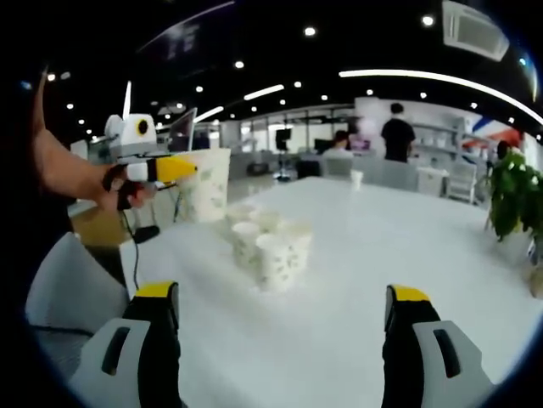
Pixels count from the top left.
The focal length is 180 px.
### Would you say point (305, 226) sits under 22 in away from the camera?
Yes.

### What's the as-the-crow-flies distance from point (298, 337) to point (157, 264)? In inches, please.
13.4 in.

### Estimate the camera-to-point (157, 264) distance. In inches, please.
12.9 in.

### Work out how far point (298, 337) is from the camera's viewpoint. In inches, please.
7.5 in.

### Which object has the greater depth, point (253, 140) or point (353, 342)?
Point (253, 140).

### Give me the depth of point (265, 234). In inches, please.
11.9 in.

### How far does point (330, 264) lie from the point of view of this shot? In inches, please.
13.3 in.

